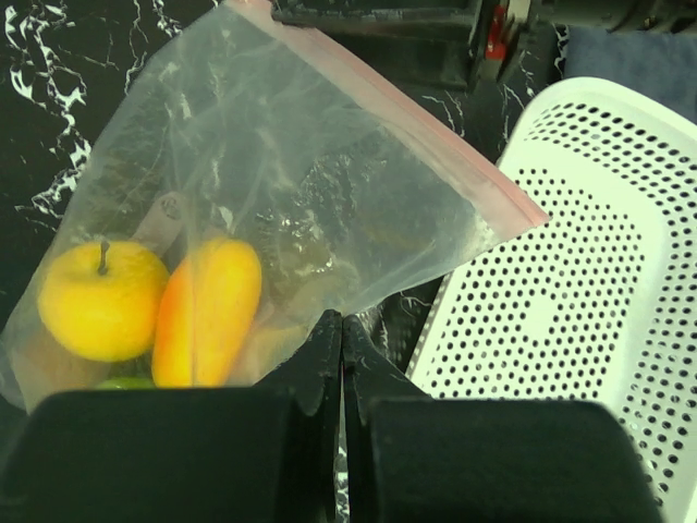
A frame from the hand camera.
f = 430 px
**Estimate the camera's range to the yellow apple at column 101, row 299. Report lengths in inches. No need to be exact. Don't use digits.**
Eleven inches.

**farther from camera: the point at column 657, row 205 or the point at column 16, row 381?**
The point at column 657, row 205.

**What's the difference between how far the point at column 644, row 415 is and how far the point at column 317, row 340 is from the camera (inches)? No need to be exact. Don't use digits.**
Ten inches.

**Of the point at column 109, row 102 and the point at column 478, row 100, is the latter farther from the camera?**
Yes.

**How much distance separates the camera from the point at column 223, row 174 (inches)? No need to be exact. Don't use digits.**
Thirteen inches.

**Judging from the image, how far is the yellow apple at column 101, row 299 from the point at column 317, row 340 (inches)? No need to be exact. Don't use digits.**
Nine inches.

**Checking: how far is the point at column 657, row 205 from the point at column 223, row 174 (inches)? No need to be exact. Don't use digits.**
Sixteen inches.

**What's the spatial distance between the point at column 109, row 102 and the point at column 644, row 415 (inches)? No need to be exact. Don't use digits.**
Twenty-one inches.

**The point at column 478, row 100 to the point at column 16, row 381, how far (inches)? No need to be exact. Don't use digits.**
Eighteen inches.

